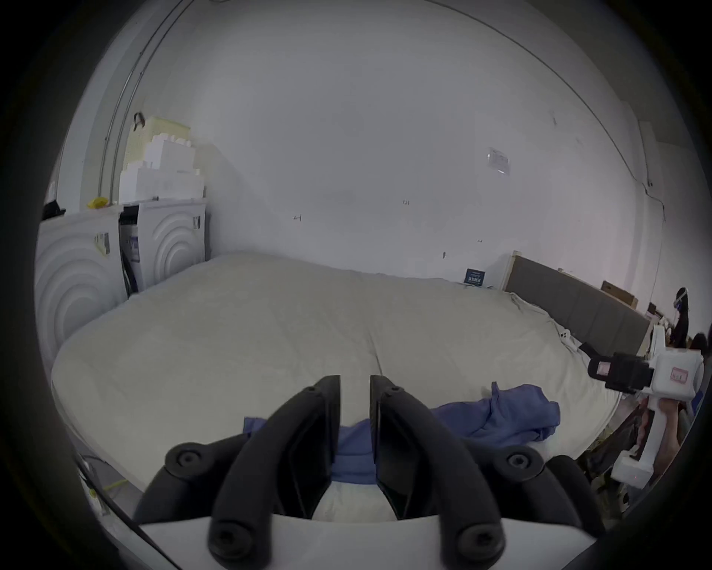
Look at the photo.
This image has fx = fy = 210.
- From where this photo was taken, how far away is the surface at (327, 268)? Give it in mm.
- Roughly 1171 mm.
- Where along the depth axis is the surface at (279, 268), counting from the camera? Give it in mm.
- Roughly 1016 mm.
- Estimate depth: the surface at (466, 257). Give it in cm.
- Roughly 137.8 cm.
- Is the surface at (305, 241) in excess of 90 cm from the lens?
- Yes.
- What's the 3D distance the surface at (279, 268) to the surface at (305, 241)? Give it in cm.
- Roughly 32.5 cm.
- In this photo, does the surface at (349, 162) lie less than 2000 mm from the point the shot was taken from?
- Yes.
